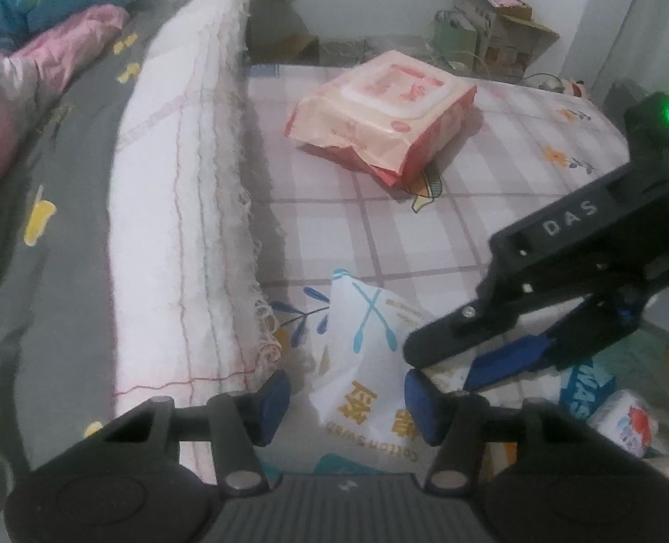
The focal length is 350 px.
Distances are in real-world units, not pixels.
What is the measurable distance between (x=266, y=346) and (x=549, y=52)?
1736mm

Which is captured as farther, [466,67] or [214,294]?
[466,67]

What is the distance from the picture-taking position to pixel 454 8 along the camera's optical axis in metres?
1.286

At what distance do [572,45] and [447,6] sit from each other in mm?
647

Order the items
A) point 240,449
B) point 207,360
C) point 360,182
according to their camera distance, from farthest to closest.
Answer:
point 360,182 → point 207,360 → point 240,449

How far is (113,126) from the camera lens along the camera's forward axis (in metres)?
0.269

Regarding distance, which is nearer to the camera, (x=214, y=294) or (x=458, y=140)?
(x=214, y=294)

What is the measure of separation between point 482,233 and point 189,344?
0.736ft

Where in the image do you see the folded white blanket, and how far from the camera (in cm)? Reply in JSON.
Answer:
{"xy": [180, 212], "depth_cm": 17.9}

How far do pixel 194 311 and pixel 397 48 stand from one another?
5.546ft

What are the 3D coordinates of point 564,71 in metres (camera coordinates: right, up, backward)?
(0.998, 0.920, -1.102)

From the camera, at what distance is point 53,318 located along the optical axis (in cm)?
16.5

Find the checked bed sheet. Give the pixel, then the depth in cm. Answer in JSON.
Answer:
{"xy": [390, 222], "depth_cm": 25.9}

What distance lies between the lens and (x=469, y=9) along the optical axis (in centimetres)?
119.0

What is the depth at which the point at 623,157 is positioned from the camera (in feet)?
1.144

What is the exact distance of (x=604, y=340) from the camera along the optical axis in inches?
5.45

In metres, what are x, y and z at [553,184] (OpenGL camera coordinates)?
(0.221, 0.093, -0.297)

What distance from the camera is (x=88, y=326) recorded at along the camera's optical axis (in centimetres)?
15.6

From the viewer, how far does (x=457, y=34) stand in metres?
1.209

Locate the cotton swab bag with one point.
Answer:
(367,352)
